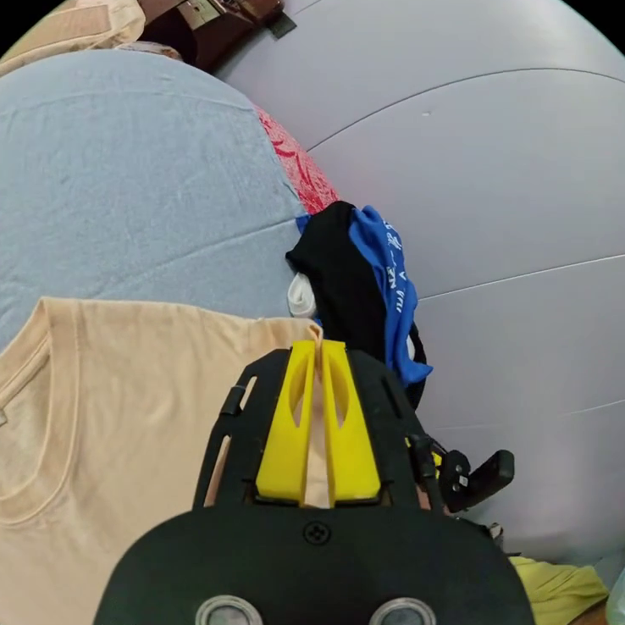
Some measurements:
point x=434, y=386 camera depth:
908mm
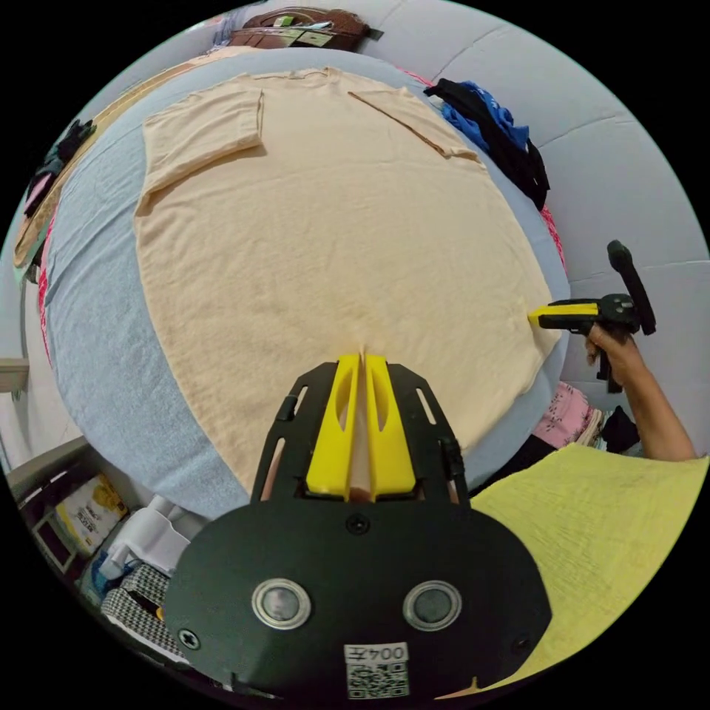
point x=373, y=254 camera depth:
212mm
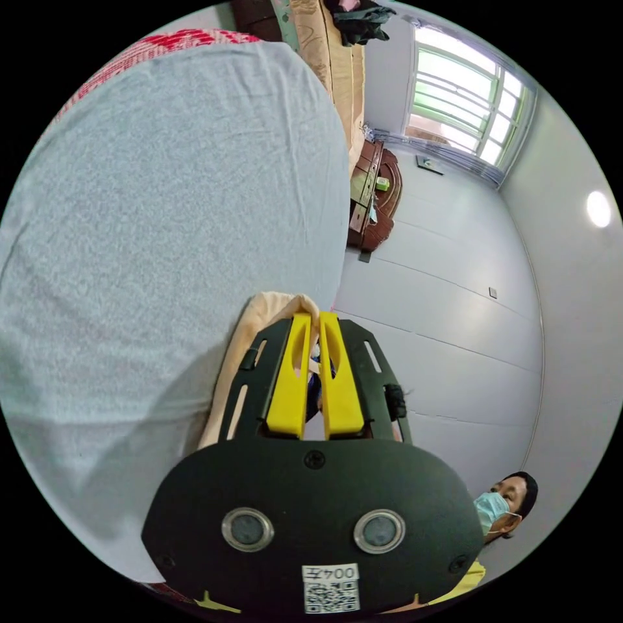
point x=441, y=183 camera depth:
2115mm
